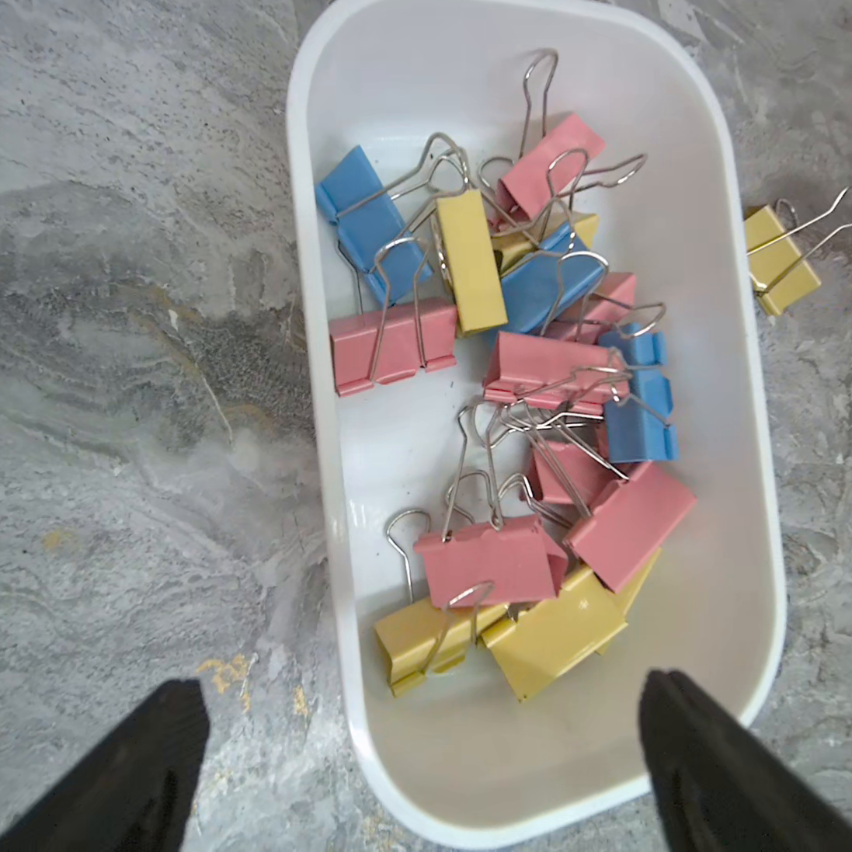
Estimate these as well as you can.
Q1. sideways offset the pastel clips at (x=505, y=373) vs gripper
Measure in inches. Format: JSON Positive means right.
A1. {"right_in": 1.2}

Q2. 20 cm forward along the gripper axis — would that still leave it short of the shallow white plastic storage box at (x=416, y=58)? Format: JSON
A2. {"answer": false}

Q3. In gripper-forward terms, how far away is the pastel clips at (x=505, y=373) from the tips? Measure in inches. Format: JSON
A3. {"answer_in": 4.4}

